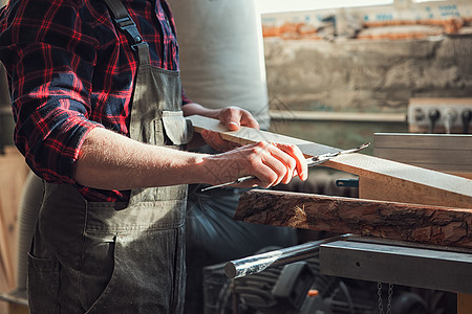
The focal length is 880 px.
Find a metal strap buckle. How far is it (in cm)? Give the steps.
Pixel: (130, 29)
Edge pixels: (122, 18), (138, 43)
Size in pixels = √((138 - 122)² + (43 - 18)²) = 30 px
Real size ≈ 4.9 cm
Distance = focal length · real size / size in pixels = 880 · 4.9 / 30 = 143.7 cm
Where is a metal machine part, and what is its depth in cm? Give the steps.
Pixel: (275, 258)
Edge pixels: (224, 272), (351, 236)
Size in pixels = √((351 - 224)² + (272 - 236)²) = 132 px
Real size ≈ 19.7 cm
Distance = focal length · real size / size in pixels = 880 · 19.7 / 132 = 131.3 cm
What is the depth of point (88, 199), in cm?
142.2
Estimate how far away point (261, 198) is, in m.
1.410
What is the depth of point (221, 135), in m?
1.571
